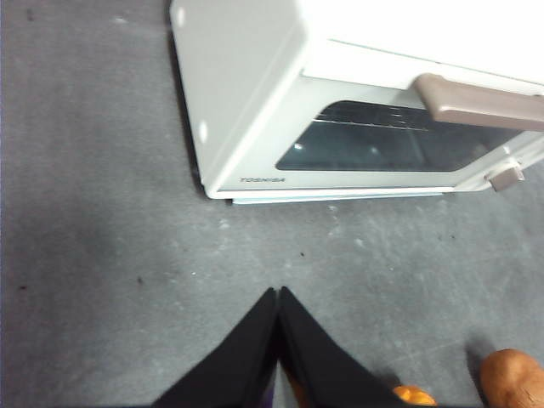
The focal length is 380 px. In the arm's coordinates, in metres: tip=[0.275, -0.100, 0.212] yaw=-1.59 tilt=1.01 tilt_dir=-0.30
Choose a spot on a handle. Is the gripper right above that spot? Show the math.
Handle: at (456, 102)
Going straight down, the gripper lands at: (170, 389)
Error right in the picture ≈ 0.103 m
Error up in the picture ≈ 0.125 m
Picture right, in the arm's axes = (cos(yaw), sin(yaw)) = (cos(-1.59), sin(-1.59)) = (-0.019, -1.000)
Picture up, in the arm's axes = (-sin(yaw), cos(yaw)) = (1.000, -0.019)
Move = error right * picture right + error up * picture up = 0.103 * (-0.019, -1.000) + 0.125 * (1.000, -0.019) = (0.123, -0.105) m
New position = tip + move = (0.275, -0.100) + (0.123, -0.105) = (0.398, -0.205) m
Length of the move = sqrt(0.123^2 + (-0.105)^2) = 0.162 m
Lined up (within 0.02 m)? 0.162 >= 0.02, so no
